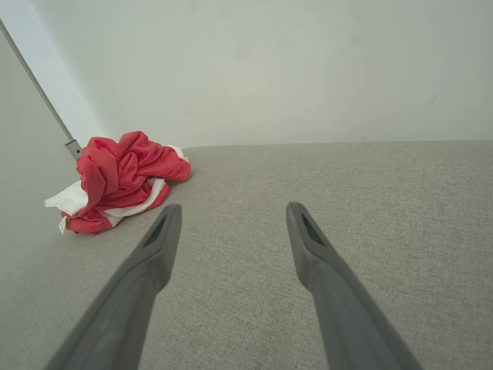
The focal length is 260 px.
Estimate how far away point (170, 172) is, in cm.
40.4
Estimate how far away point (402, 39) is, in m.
0.432
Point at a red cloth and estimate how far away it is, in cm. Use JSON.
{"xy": [115, 165], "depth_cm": 34.8}
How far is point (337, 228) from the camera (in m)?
0.235
